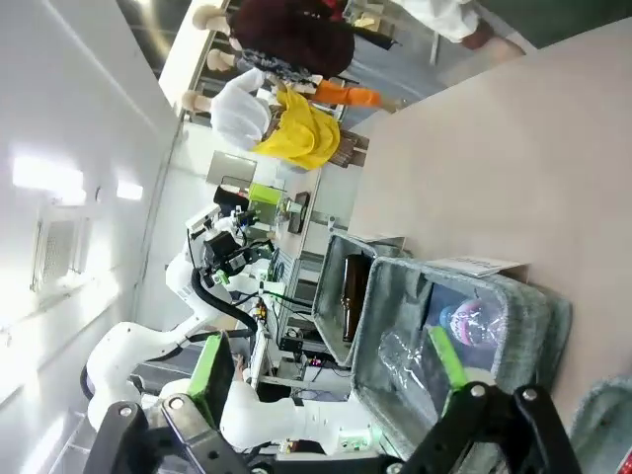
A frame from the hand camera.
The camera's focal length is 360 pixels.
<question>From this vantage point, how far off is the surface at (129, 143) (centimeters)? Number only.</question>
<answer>345.0</answer>
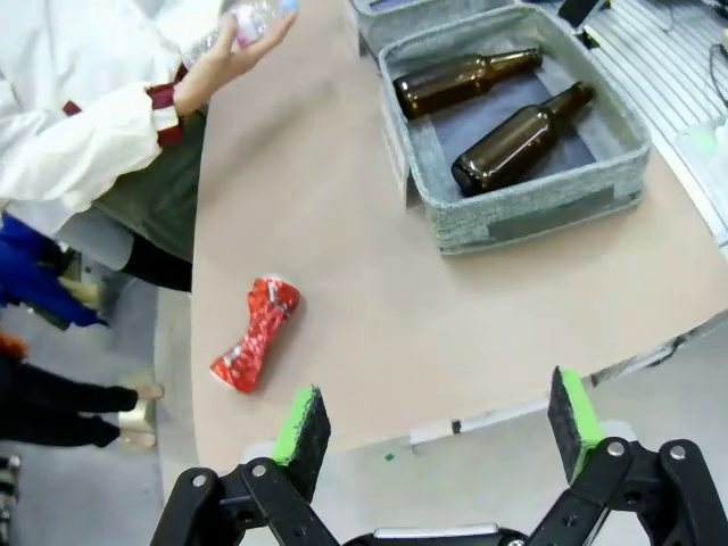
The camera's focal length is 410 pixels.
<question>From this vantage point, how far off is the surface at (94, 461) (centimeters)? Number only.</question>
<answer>152.9</answer>
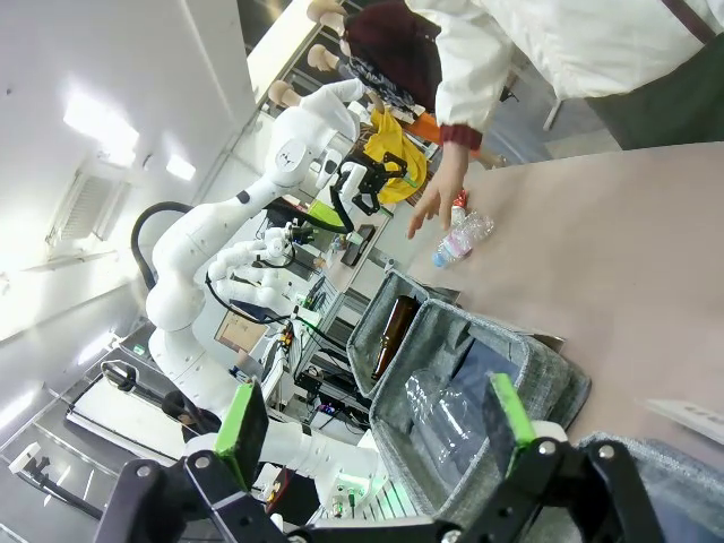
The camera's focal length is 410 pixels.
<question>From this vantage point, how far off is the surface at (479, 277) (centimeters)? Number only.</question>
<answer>74.7</answer>
